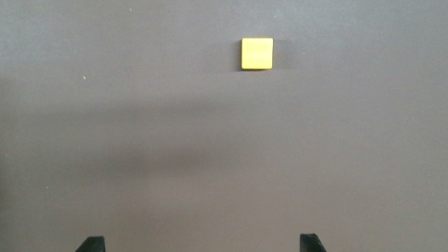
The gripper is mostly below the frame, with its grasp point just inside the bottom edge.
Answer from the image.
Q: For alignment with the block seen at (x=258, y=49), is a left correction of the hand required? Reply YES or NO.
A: NO
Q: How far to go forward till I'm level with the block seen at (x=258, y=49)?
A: Roughly 39.2 cm
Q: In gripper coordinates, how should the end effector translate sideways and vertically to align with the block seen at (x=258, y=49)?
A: 6.9 cm right / 12.9 cm up
